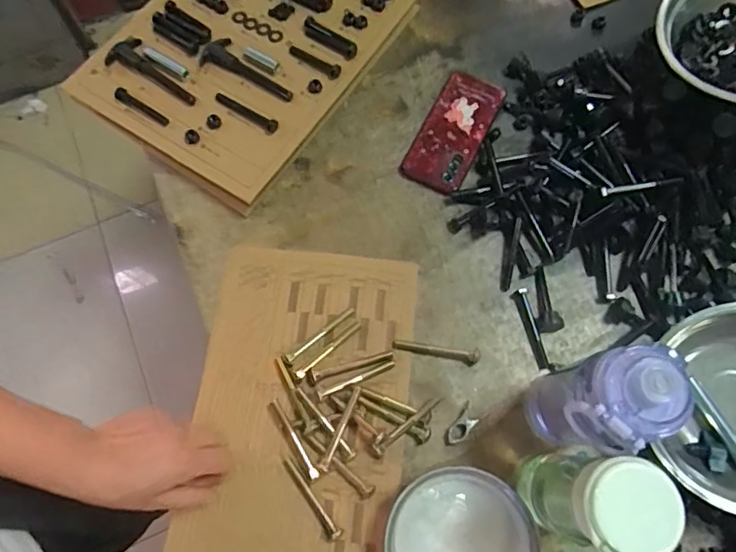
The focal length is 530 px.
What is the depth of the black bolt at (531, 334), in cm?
60.8
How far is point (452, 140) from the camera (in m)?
0.682
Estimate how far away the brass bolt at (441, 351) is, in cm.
59.7
